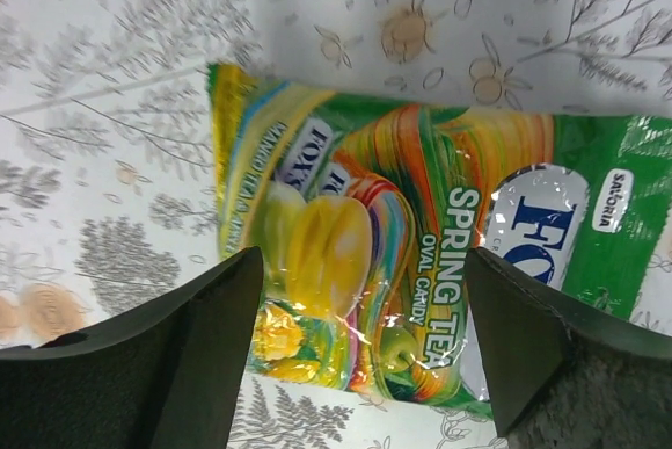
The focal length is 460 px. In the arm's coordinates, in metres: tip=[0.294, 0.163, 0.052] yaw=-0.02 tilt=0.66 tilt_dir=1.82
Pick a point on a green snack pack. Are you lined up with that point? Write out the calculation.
Green snack pack: at (365, 196)
Spot straight below the gripper: (372, 244)
Gap right in the image: about -0.002 m
Gap up in the image: about 0.017 m
Image right, in the arm's axes = (cos(yaw), sin(yaw)) = (cos(-0.02), sin(-0.02)) = (1.000, -0.020)
Image up, in the arm's axes = (-sin(yaw), cos(yaw)) = (0.020, 1.000)
Move = gap right * image right + gap up * image up = -0.002 * (1.000, -0.020) + 0.017 * (0.020, 1.000) = (-0.002, 0.017) m
New position = tip + move = (0.294, 0.163) + (-0.002, 0.017) = (0.292, 0.180) m
Length of the move = sqrt((-0.002)^2 + 0.017^2) = 0.017 m
Lined up (within 0.02 m)? 0.017 < 0.02, so yes
